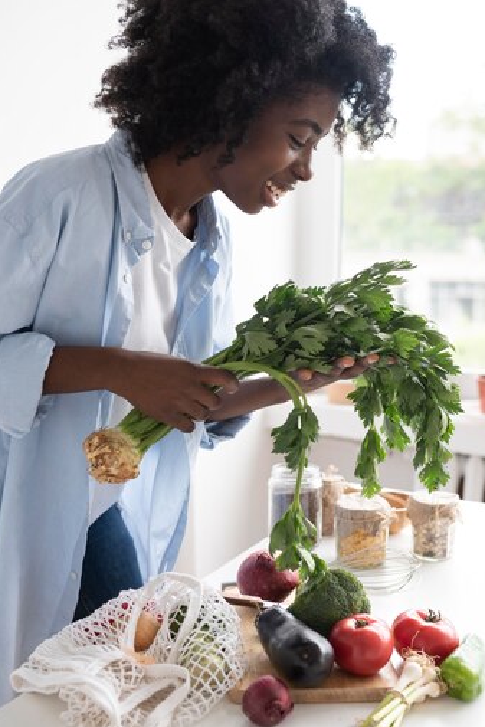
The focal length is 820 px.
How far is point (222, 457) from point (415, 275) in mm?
913

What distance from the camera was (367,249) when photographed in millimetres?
2906

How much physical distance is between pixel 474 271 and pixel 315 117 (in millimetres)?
1609

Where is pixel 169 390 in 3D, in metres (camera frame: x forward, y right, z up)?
(1.10, -0.10, -0.04)

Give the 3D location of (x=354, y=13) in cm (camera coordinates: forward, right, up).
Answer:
(129, 17, 54)

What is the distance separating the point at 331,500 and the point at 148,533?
36 cm

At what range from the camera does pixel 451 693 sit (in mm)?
1010

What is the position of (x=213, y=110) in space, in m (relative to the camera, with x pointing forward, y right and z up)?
(1.20, -0.04, 0.37)

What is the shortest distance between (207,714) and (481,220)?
2.05 meters

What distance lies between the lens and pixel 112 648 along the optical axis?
1.01 metres

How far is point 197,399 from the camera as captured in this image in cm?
112

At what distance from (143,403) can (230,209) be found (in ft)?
4.79

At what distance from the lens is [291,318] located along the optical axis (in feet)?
3.86

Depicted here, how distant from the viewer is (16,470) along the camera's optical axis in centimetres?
120

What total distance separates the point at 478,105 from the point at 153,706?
7.20ft

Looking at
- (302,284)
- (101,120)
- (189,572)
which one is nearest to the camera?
(101,120)

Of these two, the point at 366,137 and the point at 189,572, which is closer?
the point at 366,137

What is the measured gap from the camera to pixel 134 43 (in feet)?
4.25

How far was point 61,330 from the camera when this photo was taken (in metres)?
1.18

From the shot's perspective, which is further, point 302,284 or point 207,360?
point 302,284

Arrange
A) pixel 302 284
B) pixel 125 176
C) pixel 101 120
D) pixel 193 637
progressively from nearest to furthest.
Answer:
1. pixel 193 637
2. pixel 125 176
3. pixel 101 120
4. pixel 302 284

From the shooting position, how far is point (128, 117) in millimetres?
1284

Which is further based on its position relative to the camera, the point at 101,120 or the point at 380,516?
the point at 101,120
